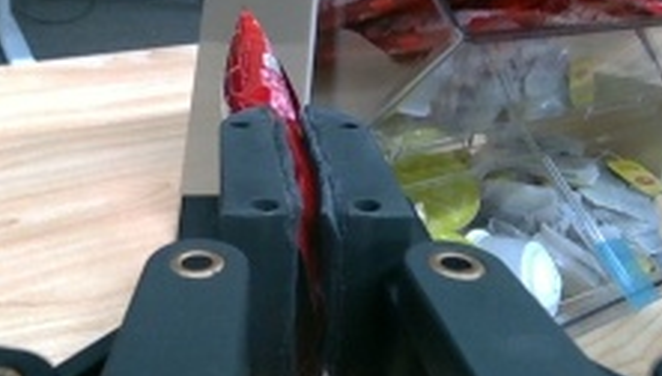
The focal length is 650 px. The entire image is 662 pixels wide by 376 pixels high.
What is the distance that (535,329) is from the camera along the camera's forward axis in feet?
0.217

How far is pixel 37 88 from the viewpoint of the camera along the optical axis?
0.455 metres

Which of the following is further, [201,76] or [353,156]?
[201,76]

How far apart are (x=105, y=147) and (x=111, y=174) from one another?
29mm

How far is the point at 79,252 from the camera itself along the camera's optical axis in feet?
1.145

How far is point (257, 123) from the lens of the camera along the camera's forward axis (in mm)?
103

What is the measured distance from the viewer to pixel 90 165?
405 mm

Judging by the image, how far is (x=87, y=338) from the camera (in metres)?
0.310

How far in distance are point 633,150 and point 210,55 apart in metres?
0.268

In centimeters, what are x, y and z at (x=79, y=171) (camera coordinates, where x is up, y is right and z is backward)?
(1.0, -16.3, -39.9)

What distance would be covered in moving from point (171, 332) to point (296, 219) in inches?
1.09

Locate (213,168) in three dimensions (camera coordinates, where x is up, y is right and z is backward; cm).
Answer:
(1.0, -5.8, -31.4)

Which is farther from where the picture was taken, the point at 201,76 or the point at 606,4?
the point at 201,76

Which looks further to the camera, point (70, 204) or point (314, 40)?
point (70, 204)

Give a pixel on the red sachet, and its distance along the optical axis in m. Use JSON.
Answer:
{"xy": [257, 85], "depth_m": 0.133}

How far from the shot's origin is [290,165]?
0.096 metres

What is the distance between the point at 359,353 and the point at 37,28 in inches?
77.71

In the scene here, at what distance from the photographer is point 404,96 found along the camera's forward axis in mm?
216
